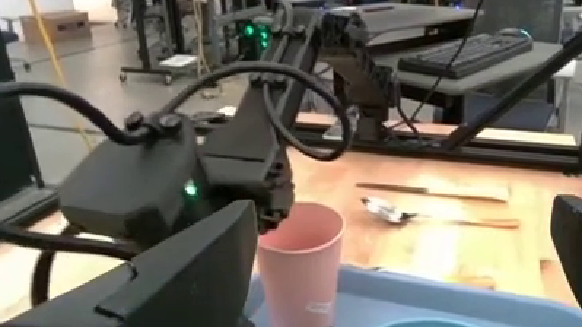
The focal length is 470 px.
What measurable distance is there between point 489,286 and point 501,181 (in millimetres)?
251

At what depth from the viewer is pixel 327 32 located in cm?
48.1

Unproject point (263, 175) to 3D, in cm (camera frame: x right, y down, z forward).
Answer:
(-1.8, 0.8, 32.7)

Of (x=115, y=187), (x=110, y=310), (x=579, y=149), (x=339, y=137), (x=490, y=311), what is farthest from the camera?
(x=339, y=137)

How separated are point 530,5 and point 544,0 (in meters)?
0.065

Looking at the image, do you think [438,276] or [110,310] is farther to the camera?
[438,276]

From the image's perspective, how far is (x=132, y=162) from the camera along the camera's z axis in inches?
10.00

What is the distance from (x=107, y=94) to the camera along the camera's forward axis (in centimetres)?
381.3

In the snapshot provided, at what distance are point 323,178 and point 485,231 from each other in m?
0.258

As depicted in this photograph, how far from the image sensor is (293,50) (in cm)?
43.7

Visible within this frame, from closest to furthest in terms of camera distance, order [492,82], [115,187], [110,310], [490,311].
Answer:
[110,310] < [115,187] < [490,311] < [492,82]

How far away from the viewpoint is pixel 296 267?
38.9 cm

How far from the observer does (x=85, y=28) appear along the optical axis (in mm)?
5126

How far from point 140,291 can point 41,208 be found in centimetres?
68.0

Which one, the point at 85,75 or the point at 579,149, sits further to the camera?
the point at 85,75

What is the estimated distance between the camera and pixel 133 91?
3.907 meters

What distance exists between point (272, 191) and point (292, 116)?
9.3 centimetres

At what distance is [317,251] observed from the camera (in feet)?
1.268

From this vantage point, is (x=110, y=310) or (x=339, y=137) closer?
(x=110, y=310)

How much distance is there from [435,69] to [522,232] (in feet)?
1.779

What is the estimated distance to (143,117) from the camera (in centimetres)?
27.1

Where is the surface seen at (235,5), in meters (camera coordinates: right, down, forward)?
(-0.537, -1.567, 4.687)

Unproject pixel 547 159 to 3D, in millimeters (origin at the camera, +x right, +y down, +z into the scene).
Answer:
(406, -4, 700)
